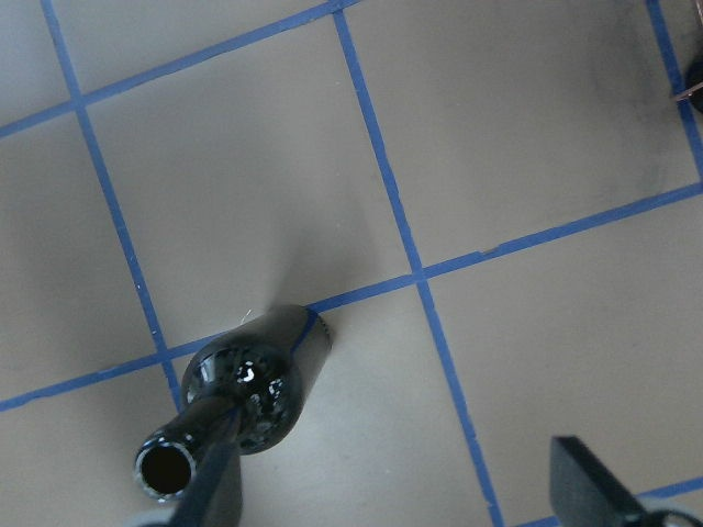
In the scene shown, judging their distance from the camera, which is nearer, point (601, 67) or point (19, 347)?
point (601, 67)

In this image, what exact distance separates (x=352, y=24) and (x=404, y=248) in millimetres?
193

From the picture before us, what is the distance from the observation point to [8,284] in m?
0.467

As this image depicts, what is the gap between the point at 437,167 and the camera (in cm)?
42.6

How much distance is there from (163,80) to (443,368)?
1.144 feet

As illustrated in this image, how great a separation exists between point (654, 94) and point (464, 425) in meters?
0.314

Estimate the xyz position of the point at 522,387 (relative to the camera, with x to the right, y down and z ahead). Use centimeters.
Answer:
(13.9, 10.8, 43.1)

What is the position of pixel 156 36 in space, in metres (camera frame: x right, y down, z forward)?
(-0.176, -0.195, 0.441)

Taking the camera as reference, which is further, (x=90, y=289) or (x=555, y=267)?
(x=90, y=289)

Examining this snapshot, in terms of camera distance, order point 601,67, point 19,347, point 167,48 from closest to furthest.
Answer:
point 601,67 < point 167,48 < point 19,347

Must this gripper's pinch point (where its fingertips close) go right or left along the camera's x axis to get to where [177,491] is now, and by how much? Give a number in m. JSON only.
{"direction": "left", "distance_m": 0.082}

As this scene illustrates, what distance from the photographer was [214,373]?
0.281m

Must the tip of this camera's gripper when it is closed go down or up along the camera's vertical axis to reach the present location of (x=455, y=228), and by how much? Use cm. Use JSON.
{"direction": "up", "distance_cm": 8.6}

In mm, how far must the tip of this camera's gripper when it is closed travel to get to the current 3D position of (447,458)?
309

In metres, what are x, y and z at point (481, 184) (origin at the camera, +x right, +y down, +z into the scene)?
(0.103, -0.063, 0.424)

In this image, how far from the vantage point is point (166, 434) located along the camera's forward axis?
0.668ft

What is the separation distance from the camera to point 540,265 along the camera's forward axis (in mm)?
423

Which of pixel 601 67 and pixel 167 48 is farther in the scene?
pixel 167 48

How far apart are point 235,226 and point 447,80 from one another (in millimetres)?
219

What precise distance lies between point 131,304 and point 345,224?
208 millimetres

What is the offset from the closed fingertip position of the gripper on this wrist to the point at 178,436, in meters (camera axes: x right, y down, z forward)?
(-0.083, 0.010, 0.043)

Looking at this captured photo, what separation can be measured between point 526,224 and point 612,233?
0.227ft

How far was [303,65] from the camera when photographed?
431 millimetres

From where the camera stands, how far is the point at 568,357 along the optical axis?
16.77 inches

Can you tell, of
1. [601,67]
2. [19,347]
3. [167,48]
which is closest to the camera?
[601,67]

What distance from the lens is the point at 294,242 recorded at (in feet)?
1.446

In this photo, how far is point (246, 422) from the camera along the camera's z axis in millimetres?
259
